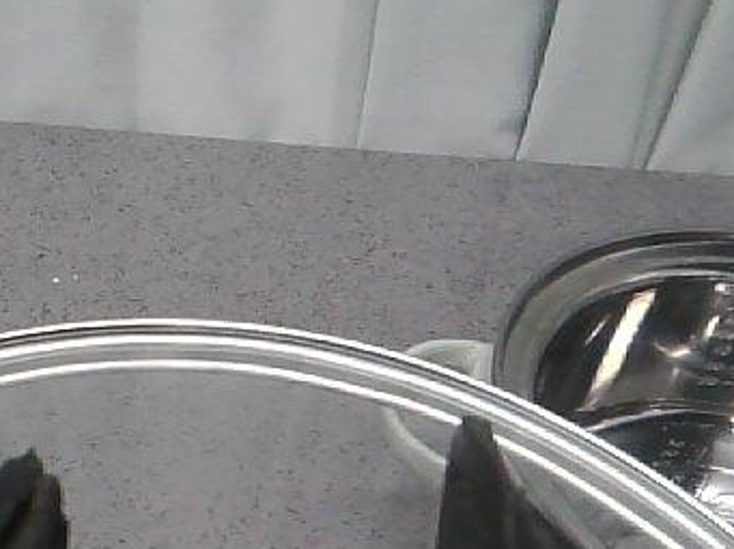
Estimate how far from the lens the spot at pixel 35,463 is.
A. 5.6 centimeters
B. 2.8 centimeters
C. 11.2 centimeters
C
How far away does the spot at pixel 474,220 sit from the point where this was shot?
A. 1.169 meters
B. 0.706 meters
B
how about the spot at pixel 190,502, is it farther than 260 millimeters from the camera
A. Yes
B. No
A
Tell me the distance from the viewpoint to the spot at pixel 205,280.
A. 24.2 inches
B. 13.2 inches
A
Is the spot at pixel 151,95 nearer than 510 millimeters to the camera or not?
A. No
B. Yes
A
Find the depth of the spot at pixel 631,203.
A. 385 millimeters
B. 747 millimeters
B
